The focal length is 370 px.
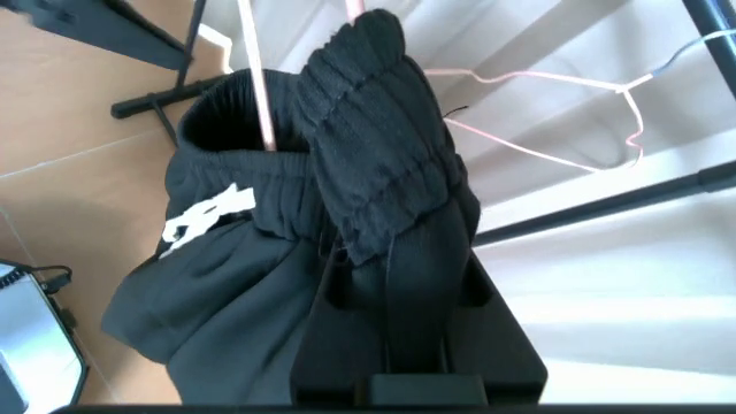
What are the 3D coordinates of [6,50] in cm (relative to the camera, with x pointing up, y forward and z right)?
(44.5, 101.7, -101.7)

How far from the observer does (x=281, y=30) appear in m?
1.07

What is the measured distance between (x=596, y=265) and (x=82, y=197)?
4.267 feet

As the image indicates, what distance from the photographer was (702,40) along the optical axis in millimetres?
425

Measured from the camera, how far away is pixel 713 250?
525 mm

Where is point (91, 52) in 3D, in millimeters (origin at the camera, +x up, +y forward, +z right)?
(495, 1149, -877)

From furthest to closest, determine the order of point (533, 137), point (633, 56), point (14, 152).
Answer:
point (14, 152) > point (533, 137) > point (633, 56)

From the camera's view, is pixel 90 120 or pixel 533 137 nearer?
pixel 533 137

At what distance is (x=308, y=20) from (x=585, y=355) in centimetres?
104.3

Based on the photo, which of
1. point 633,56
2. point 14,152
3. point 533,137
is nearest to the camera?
point 633,56

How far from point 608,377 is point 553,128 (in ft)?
1.83

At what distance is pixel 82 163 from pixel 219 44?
0.64m

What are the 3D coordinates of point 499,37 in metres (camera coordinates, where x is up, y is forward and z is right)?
(0.286, 0.612, 0.222)

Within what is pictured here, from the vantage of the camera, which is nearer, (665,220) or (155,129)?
(665,220)

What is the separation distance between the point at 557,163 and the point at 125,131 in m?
1.21

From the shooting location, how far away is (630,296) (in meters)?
0.66

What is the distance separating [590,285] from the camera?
0.71 metres

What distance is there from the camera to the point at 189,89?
1271 mm

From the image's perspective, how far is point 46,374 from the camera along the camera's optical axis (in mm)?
721

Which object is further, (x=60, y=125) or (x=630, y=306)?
(x=60, y=125)

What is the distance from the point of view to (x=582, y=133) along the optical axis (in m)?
0.58

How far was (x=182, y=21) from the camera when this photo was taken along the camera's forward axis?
1.33 m

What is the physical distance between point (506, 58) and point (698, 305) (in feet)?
1.65
